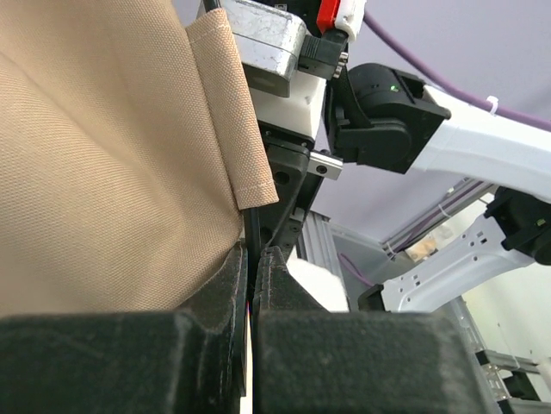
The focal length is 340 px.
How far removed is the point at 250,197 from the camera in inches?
4.88

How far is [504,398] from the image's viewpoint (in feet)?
2.559

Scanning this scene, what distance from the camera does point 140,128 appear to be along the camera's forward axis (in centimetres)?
12.9

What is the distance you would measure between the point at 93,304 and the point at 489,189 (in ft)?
2.703

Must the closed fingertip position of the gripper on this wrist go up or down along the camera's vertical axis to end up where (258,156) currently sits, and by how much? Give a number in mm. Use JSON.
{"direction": "up", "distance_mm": 39}

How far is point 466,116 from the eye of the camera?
0.247 metres

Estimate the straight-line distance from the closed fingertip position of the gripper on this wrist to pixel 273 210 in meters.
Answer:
0.030

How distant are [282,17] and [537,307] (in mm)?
2309

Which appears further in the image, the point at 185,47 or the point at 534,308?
the point at 534,308

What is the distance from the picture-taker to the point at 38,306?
4.86 inches

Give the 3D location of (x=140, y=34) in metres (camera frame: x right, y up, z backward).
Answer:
(-0.047, 0.061, -0.115)

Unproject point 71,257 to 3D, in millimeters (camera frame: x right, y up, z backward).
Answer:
(-70, -16, -114)

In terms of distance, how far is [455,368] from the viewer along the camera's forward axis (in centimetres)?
3.1

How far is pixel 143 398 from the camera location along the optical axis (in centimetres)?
3.0

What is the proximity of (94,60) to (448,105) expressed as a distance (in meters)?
0.230

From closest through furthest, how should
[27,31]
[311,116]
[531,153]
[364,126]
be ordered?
[27,31] < [311,116] < [364,126] < [531,153]

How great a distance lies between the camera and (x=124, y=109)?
0.416ft

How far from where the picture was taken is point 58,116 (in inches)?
4.33

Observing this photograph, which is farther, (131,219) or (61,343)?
(131,219)

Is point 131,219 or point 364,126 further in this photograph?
point 364,126

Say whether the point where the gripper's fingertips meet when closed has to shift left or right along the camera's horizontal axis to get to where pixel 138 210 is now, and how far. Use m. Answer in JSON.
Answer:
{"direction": "left", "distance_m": 0.045}

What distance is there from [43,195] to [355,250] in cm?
75.9

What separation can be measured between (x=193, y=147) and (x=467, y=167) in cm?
24.0

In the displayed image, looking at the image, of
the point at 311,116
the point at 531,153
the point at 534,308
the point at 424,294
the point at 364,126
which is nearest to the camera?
the point at 311,116

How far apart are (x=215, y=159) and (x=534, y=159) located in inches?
10.96

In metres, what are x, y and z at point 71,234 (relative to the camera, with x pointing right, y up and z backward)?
(-0.069, -0.008, -0.112)

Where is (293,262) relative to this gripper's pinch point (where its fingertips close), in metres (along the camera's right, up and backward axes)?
(0.030, -0.061, -0.377)
